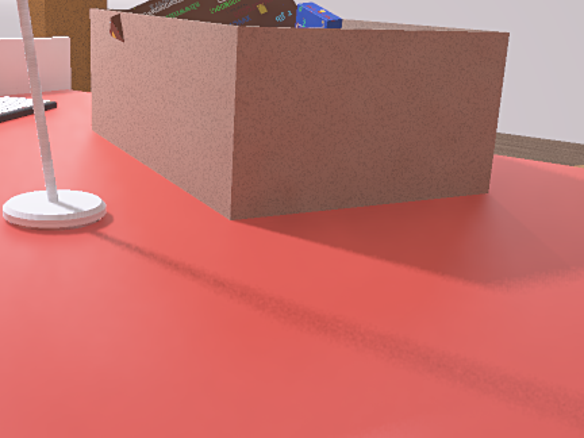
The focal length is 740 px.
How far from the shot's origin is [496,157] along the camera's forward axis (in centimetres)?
130.7

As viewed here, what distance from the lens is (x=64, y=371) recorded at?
1.637 feet

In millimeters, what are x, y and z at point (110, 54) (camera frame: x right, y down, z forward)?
(-302, -273, 1206)

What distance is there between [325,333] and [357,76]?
0.404 metres

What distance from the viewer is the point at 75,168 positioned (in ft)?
3.470

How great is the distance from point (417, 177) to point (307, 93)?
20.9 centimetres

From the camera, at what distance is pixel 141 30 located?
106.3 centimetres

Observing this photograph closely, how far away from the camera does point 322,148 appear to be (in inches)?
35.18

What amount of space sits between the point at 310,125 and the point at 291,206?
0.100 m

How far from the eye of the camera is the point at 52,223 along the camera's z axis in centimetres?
77.4

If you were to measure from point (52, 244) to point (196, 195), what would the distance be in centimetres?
23.9

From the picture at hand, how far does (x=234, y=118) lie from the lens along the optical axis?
0.823 metres

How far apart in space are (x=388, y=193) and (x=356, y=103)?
13.4 centimetres

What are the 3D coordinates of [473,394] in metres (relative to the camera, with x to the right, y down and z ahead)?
(0.122, 0.118, 0.511)

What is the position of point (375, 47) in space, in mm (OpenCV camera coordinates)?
(100, -205, 892)

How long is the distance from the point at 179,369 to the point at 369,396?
5.16 inches

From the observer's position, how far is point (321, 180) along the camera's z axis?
2.972 ft

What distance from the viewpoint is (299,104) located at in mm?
861
